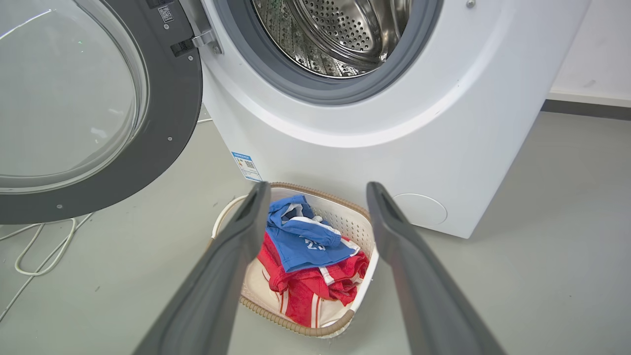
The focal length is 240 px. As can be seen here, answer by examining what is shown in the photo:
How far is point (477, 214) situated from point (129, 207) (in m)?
1.01

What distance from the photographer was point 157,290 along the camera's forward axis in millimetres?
587

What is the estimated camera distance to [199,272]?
0.221 feet

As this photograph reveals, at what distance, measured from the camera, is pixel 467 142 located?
353 mm

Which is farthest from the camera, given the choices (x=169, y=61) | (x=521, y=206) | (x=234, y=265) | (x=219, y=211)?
(x=219, y=211)

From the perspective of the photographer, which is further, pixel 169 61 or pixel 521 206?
pixel 521 206

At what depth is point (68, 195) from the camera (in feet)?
1.28

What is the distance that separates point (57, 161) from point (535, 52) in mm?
643

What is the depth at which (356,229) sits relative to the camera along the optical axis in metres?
0.50

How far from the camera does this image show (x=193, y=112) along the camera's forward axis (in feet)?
1.52

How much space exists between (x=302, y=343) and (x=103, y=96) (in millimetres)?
541

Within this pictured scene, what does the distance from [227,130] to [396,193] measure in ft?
1.39

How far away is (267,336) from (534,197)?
2.293ft

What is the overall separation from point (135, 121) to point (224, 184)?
42.8cm

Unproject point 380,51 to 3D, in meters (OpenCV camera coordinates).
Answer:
(0.195, -0.356, 0.699)

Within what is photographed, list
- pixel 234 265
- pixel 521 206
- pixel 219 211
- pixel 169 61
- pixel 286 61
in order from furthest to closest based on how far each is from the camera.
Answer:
pixel 219 211
pixel 521 206
pixel 286 61
pixel 169 61
pixel 234 265

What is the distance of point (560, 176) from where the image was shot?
60.8cm

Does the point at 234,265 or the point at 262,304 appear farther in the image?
the point at 262,304

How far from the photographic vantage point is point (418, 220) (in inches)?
21.08

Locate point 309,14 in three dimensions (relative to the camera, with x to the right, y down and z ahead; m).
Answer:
(-0.010, -0.468, 0.706)

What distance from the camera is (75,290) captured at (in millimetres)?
627

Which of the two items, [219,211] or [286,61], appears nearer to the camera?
[286,61]

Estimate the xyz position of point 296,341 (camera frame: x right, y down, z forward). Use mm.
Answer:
(-32, 325, 464)
